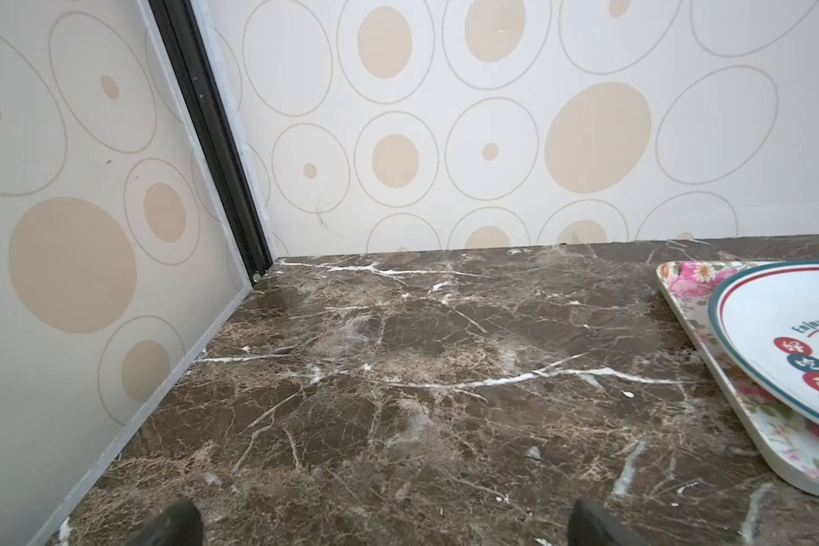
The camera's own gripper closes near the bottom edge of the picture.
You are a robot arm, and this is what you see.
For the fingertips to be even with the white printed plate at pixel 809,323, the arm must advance 165 millimetres.
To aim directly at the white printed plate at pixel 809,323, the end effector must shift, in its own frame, down.
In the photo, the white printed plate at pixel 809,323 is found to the right of the gripper.
